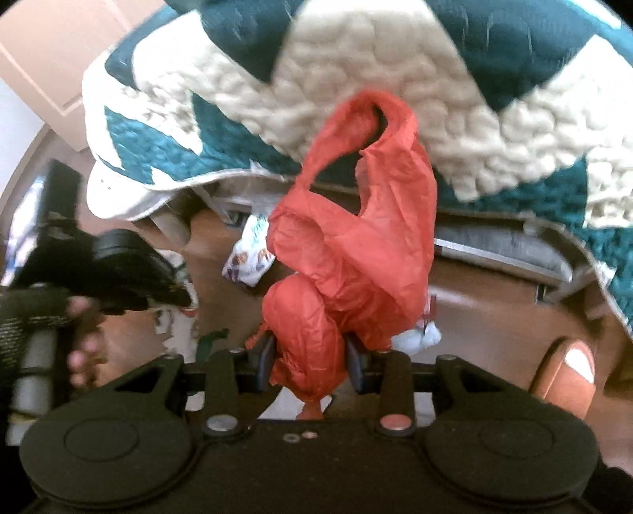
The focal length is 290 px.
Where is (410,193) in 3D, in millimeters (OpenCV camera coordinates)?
(40, -31, 113)

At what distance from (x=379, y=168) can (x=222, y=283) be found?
1.441ft

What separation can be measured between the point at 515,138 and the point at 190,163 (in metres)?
0.318

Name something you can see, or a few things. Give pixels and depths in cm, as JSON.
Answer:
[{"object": "red plastic bag", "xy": [356, 237], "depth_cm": 11.0}]

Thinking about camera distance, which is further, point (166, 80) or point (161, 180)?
point (161, 180)

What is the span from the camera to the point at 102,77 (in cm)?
19.3

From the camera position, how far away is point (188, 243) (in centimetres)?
55.5

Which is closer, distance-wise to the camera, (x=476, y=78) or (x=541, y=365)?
(x=476, y=78)

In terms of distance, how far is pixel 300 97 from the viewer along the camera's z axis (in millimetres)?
174

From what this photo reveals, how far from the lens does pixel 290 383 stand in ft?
0.413

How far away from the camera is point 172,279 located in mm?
223

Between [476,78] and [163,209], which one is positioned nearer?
[476,78]

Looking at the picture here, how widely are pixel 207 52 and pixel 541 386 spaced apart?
529mm

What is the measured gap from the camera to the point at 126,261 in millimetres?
179

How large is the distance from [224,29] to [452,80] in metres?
0.143

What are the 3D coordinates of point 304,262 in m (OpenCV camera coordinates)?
(-0.004, -0.003, 0.125)

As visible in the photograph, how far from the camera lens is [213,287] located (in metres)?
0.509

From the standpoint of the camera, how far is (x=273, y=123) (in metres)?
0.206
